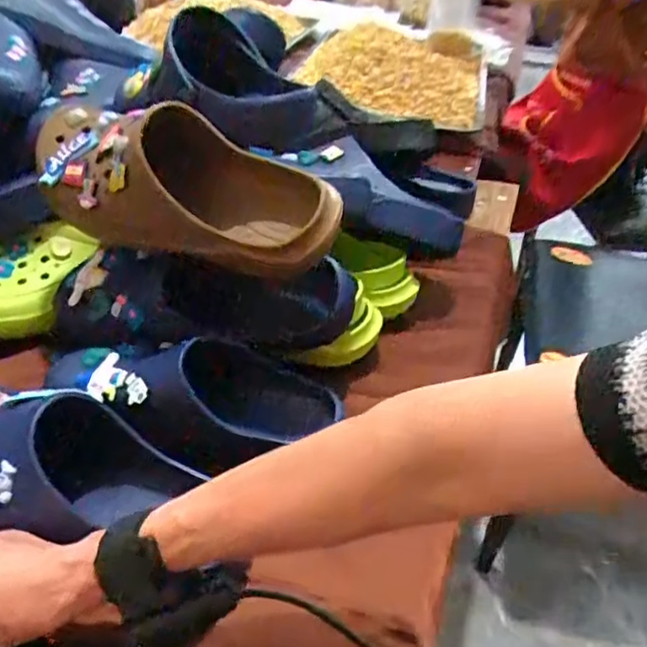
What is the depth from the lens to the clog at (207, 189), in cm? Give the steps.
Edge pixels: (35, 151), (342, 214)
Physical span across the view ≈ 27.0 cm
Span in pixels = sqrt((342 - 35)^2 + (214 - 151)^2) = 313 px
Focal length ≈ 600 px
Depth = focal length * physical span / span in pixels = 600 * 27.0 / 313 = 51.8 cm
